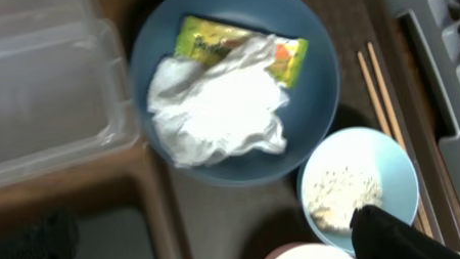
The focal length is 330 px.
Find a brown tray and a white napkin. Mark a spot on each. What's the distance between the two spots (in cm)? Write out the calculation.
Brown tray: at (239, 221), depth ≈ 34.6 cm
White napkin: at (213, 105), depth ≈ 32.5 cm
Gap across the image ≈ 12.4 cm
Depth gap = 34.6 - 32.5 = 2.1 cm
Total distance = sqrt(gap across the image^2 + depth gap^2) = sqrt(12.4^2 + 2.1^2) = 12.6 cm
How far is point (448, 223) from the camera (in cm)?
36.6
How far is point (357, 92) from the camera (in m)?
0.38
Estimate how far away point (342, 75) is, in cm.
37.9
